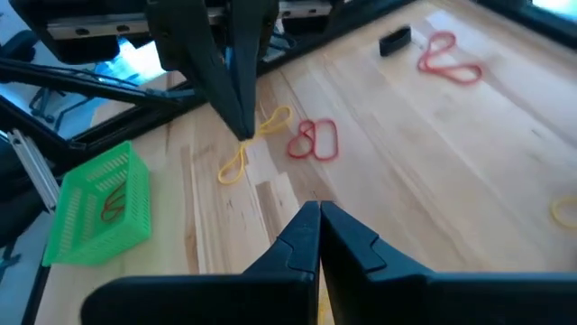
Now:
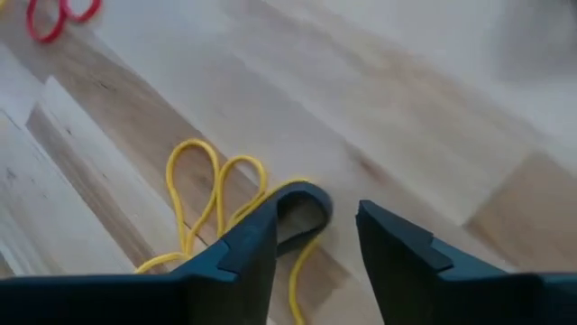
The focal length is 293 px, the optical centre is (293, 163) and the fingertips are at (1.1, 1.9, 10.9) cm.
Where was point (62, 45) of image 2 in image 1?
[301, 164]
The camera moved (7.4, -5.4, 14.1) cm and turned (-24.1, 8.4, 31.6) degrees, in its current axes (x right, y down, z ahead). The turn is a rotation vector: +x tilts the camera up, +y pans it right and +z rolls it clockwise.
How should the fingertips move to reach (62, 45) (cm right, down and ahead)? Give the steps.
Match in image 1: (301, 164)
Lens distortion: small
With the camera's turn undone = (301, 164) rotated by (24.1, -8.4, -31.6) degrees = (222, 47)
Parallax in x = 222 - 62 = 160 px
Pixels from centre = 222 - 293 = -71 px
Depth = (focal length × move right - pixels from centre × move ahead) / parallax = (293 × 7.4 - (-71) × 14.1) / 160 = (2168.2 - (-1001.1)) / 160 = 3169.3 / 160 = 19.8 cm
Right of the camera ≈ -15.8 cm
Down from the camera ≈ -8.1 cm
Offset = (right, down, depth) - fingertips = (-15.8, -8.1, 19.8) - (1.1, 1.9, 10.9) = (-16.9, -10.0, 8.9) cm
Between the fingers? no
